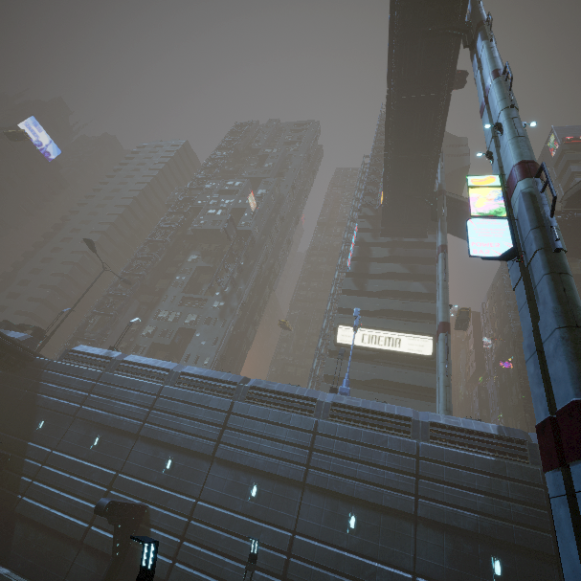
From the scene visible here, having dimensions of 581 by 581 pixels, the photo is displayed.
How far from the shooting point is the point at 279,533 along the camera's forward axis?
1605 cm

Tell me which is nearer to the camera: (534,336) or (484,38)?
(534,336)

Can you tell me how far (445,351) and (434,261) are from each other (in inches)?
836

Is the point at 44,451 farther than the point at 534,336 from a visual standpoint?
Yes

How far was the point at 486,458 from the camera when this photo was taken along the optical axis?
16219 mm

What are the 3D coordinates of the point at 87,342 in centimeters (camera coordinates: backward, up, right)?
(-4418, -743, -2904)

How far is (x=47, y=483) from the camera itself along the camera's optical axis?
66.5ft

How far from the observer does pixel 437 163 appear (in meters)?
34.5

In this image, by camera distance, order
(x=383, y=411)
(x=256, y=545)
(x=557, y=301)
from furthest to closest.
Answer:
1. (x=383, y=411)
2. (x=256, y=545)
3. (x=557, y=301)

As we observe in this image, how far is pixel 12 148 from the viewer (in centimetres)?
7580

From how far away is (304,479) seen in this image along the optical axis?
57.7 feet

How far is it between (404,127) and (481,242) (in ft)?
88.6

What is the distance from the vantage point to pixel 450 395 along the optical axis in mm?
21164

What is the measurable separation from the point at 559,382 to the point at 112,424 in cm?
2529

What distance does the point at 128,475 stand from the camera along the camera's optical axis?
19932 millimetres

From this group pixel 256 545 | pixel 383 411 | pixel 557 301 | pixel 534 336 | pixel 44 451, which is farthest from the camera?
pixel 44 451

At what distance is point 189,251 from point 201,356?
22.7 meters

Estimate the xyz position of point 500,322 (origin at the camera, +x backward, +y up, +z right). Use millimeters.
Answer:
(-46700, -4889, 32364)

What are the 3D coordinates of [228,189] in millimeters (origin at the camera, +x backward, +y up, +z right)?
(-60860, 19947, -12207)

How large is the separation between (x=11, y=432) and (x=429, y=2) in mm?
46457

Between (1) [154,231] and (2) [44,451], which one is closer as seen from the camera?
(2) [44,451]

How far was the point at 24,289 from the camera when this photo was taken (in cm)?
5844

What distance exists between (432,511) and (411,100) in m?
33.3
